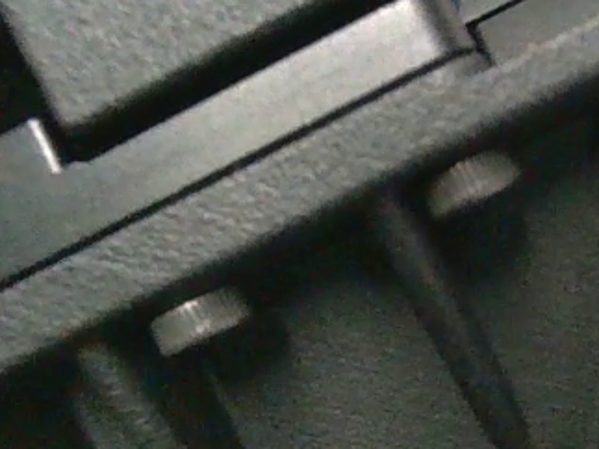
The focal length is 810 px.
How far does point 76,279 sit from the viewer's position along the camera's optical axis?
63 millimetres

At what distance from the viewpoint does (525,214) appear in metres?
0.064

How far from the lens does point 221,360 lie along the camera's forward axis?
70mm

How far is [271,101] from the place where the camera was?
0.060 m

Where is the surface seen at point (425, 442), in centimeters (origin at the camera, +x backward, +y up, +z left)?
(-6.8, -1.9, -1.1)

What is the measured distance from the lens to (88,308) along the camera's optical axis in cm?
6.2

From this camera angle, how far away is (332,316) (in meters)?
0.068

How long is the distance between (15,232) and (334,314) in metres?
0.024

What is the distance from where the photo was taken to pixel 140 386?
0.213 ft

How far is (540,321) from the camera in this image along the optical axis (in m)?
0.065

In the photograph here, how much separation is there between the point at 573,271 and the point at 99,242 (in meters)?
0.037

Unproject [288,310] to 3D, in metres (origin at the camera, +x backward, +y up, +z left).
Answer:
(-0.069, -0.007, 0.001)

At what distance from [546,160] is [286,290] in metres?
0.024

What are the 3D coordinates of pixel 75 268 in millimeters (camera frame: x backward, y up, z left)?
(-63, -3, 16)

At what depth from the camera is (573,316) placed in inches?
2.53

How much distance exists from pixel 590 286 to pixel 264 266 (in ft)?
0.087
